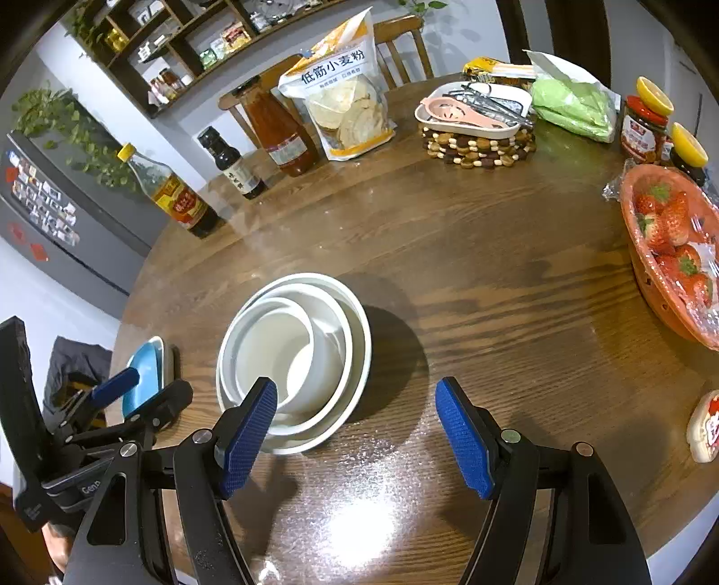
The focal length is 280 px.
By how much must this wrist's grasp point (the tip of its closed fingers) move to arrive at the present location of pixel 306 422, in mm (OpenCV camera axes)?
(-34, 39, 40)

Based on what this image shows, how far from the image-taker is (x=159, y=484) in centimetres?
6.2

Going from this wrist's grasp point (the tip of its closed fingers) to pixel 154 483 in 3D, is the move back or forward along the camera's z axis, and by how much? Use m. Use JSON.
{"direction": "back", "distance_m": 0.068}

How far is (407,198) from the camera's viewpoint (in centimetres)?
29.9

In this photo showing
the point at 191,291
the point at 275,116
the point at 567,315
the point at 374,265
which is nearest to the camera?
the point at 567,315

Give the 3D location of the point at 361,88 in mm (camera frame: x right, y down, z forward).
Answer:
(7, -295, 289)

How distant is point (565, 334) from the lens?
0.174m

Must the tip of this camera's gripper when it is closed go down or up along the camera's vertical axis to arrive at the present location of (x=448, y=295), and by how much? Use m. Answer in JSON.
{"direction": "up", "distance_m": 0.047}

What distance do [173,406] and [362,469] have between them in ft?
0.479

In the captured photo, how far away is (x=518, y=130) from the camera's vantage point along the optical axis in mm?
239

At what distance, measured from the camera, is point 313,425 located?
16.7cm

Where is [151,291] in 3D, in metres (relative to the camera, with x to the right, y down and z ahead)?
(-0.450, -0.037, 0.486)

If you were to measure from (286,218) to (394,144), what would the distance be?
196 millimetres

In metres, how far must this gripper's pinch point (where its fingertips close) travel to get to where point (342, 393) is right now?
0.045

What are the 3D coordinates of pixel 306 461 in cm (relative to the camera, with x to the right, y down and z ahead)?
(-4.4, 13.3, 21.1)

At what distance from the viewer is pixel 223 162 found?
373mm

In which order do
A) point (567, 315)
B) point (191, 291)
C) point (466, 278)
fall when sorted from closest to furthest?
point (567, 315) < point (466, 278) < point (191, 291)

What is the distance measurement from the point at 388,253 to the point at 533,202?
16.7 cm

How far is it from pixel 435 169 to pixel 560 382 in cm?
27.4

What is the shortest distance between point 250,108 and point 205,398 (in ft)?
1.324

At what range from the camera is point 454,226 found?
10.14 inches

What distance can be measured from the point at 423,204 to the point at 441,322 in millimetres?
142

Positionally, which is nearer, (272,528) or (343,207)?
(272,528)

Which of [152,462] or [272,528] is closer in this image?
[152,462]

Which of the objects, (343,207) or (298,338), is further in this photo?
(343,207)

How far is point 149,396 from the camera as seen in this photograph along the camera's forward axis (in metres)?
0.320

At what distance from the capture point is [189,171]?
1.149m
